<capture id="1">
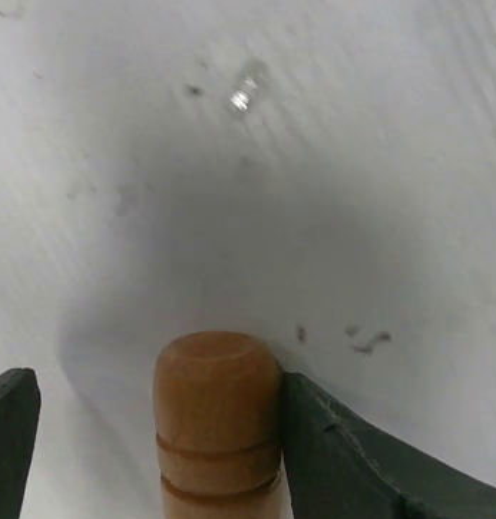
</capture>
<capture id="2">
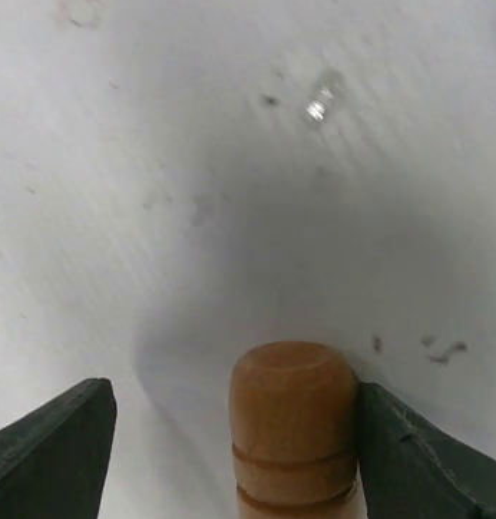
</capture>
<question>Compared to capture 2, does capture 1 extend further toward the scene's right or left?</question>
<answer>Right</answer>
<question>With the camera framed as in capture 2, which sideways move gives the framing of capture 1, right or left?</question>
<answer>Right</answer>
